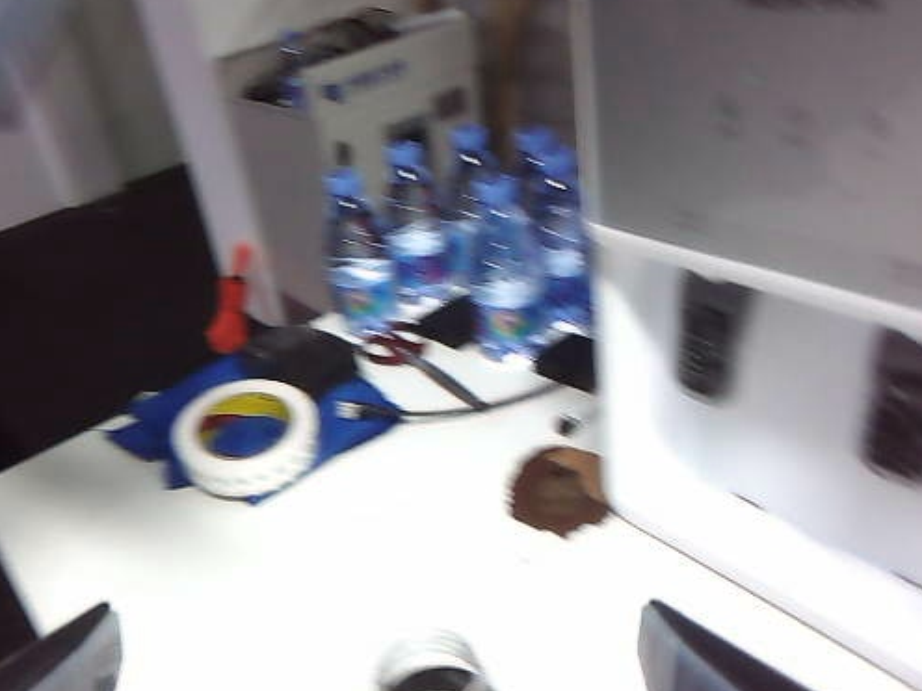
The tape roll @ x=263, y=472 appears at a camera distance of 0.674 meters.
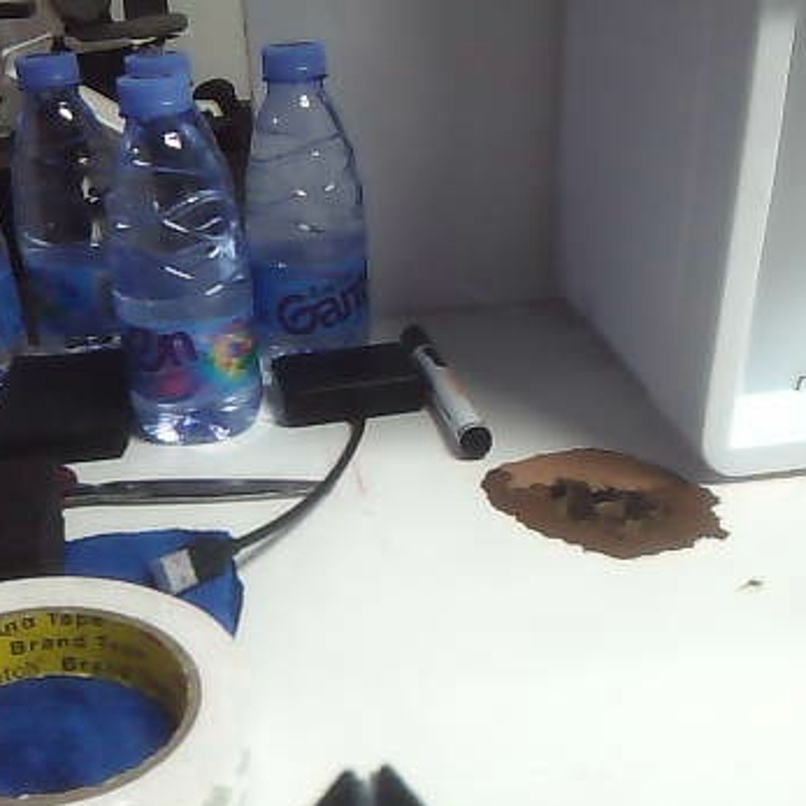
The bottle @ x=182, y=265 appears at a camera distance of 0.511 meters.
